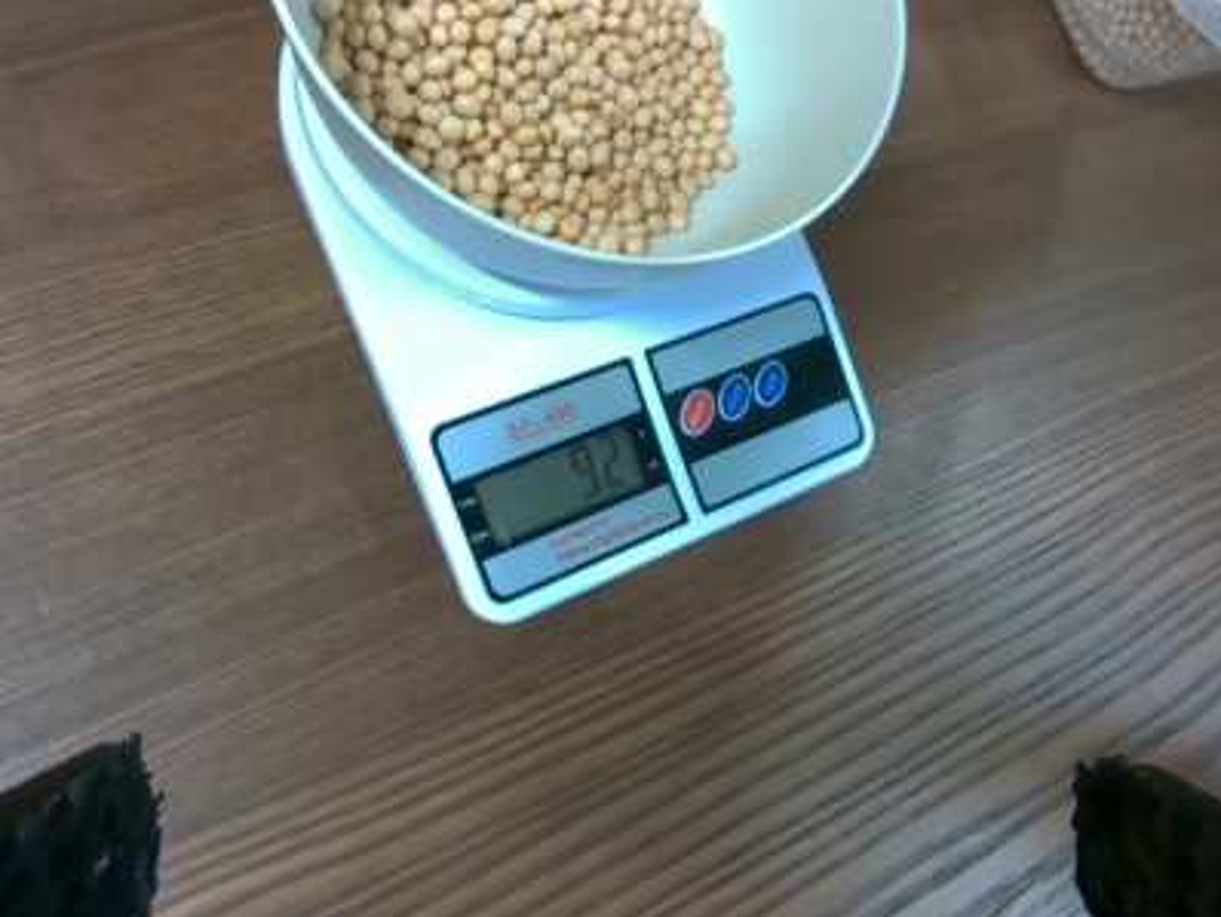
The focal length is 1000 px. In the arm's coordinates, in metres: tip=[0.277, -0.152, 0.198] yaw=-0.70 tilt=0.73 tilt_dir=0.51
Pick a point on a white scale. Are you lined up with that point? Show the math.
White scale: pixel (654, 452)
Going straight down, the gripper lands at: (420, 714)
Error right in the picture ≈ 0.066 m
Error up in the picture ≈ 0.080 m
Picture right, in the arm's axes = (cos(yaw), sin(yaw)) = (cos(-0.70), sin(-0.70)) = (0.765, -0.644)
Picture up, in the arm's axes = (-sin(yaw), cos(yaw)) = (0.644, 0.765)
Move = error right × picture right + error up × picture up = 0.066 × (0.765, -0.644) + 0.080 × (0.644, 0.765) = (0.102, 0.019) m
New position = tip + move = (0.277, -0.152) + (0.102, 0.019) = (0.379, -0.133) m
Distance to move = √(0.102² + 0.019²) = 0.104 m
Lined up (within 0.02 m)? 0.104 ≥ 0.02, so no
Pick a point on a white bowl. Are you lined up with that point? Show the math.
White bowl: pixel (839, 84)
Going straight down, the gripper lands at: (420, 714)
Error right in the picture ≈ 0.099 m
Error up in the picture ≈ 0.176 m
Picture right, in the arm's axes = (cos(yaw), sin(yaw)) = (cos(-0.70), sin(-0.70)) = (0.765, -0.644)
Picture up, in the arm's axes = (-sin(yaw), cos(yaw)) = (0.644, 0.765)
Move = error right × picture right + error up × picture up = 0.099 × (0.765, -0.644) + 0.176 × (0.644, 0.765) = (0.189, 0.071) m
New position = tip + move = (0.277, -0.152) + (0.189, 0.071) = (0.466, -0.081) m
Distance to move = √(0.189² + 0.071²) = 0.202 m
Lined up (within 0.02 m)? 0.202 ≥ 0.02, so no
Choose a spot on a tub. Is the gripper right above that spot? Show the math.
Tub: pixel (1130, 10)
Going straight down, the gripper lands at: (420, 714)
Error right in the picture ≈ 0.257 m
Error up in the picture ≈ 0.269 m
Picture right, in the arm's axes = (cos(yaw), sin(yaw)) = (cos(-0.70), sin(-0.70)) = (0.765, -0.644)
Picture up, in the arm's axes = (-sin(yaw), cos(yaw)) = (0.644, 0.765)
Move = error right × picture right + error up × picture up = 0.257 × (0.765, -0.644) + 0.269 × (0.644, 0.765) = (0.370, 0.040) m
New position = tip + move = (0.277, -0.152) + (0.370, 0.040) = (0.647, -0.112) m
Distance to move = √(0.370² + 0.040²) = 0.372 m
Lined up (within 0.02 m)? 0.372 ≥ 0.02, so no
